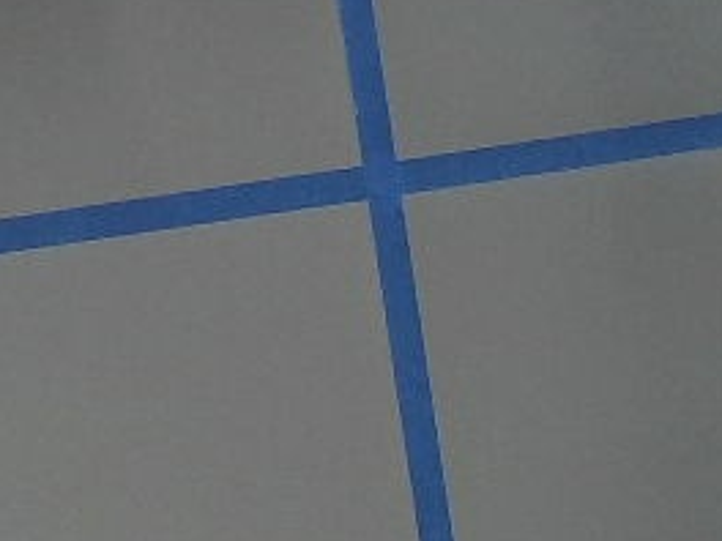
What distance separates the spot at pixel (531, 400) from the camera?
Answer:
0.375m
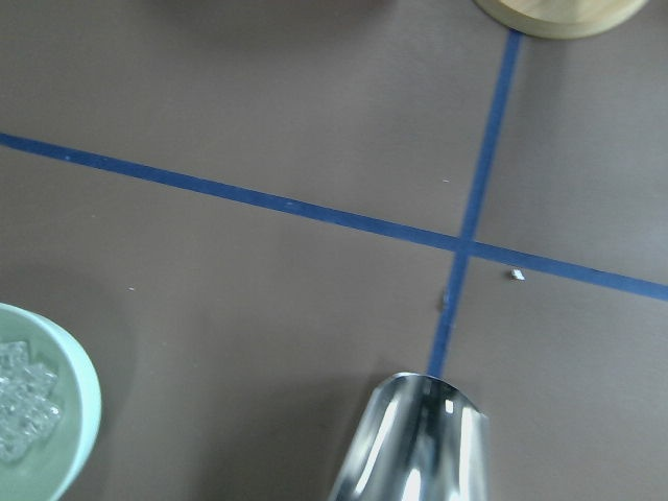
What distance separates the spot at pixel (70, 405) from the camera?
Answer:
0.329m
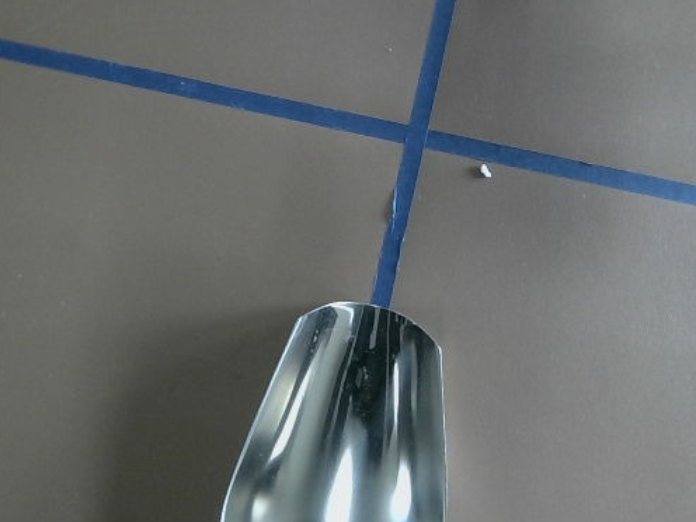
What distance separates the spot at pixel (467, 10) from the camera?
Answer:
0.335m
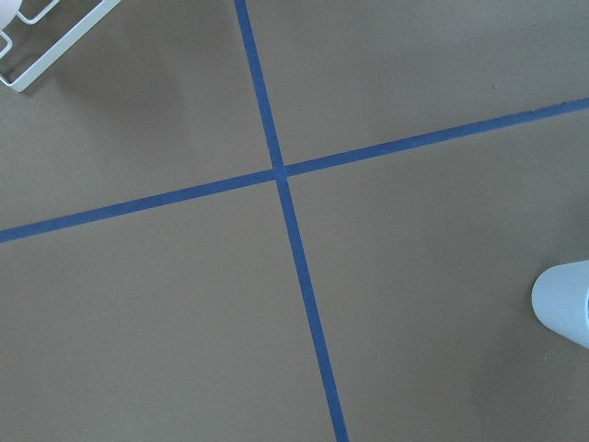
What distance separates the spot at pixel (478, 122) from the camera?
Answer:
0.382m
